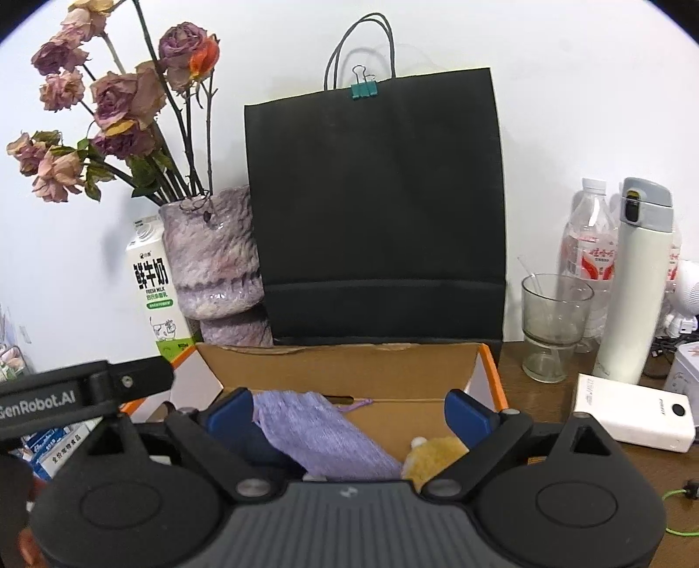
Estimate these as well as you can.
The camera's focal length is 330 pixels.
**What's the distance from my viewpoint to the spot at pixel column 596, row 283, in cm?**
Looks like 31.3 cm.

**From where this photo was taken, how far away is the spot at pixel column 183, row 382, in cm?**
Looks like 33.2 cm.

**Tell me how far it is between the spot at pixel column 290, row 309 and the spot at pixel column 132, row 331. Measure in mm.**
Best guess: 508 mm.

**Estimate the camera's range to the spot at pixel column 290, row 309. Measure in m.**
0.355 m or so.

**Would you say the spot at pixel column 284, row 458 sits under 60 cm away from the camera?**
yes

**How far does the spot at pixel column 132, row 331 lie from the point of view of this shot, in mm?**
It's about 620 mm away.

